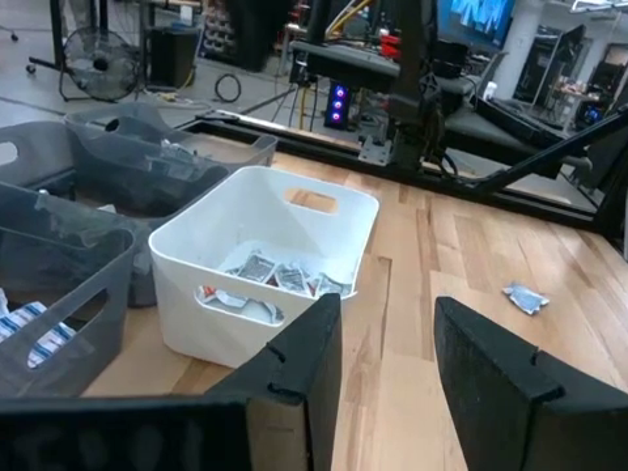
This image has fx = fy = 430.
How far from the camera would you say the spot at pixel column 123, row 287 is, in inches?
12.3in
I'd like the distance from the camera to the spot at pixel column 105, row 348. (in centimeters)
31.3cm
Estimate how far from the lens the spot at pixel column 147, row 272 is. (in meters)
0.354m
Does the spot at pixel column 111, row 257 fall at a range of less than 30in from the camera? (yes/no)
yes
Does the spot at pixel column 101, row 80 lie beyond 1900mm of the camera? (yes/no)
yes
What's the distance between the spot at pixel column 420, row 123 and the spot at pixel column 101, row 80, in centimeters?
345.1cm
